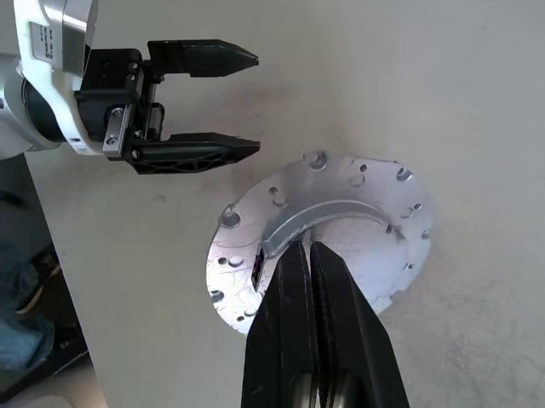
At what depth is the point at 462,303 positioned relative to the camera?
173mm

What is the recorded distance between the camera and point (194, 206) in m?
0.240

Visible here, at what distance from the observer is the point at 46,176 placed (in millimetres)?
285

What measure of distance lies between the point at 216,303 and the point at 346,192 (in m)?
0.061

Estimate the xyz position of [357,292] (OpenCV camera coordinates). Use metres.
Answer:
(0.019, 0.020, 0.074)

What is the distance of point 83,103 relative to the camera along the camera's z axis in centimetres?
18.5

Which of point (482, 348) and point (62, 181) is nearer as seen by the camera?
point (482, 348)

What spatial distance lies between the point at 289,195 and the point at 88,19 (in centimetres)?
13.4

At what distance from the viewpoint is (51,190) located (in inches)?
10.85

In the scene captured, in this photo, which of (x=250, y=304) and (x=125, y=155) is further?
(x=125, y=155)

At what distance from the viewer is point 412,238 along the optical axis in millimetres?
128

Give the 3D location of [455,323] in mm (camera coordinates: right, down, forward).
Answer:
(95, 62, 170)

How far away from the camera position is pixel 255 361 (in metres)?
0.062

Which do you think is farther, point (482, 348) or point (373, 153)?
point (373, 153)

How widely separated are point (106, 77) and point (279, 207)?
0.454 feet

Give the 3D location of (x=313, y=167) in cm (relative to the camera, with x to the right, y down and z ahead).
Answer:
(1.5, -1.1, 11.2)

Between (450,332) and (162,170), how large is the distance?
7.18 inches

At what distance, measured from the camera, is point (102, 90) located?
0.596ft

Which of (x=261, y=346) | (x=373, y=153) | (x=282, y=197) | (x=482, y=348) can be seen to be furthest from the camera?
(x=373, y=153)

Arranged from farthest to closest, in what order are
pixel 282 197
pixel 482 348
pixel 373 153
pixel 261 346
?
pixel 373 153 > pixel 482 348 > pixel 282 197 > pixel 261 346

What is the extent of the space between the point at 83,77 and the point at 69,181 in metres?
0.124

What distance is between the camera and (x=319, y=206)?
4.52 inches

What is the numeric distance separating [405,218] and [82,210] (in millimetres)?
237
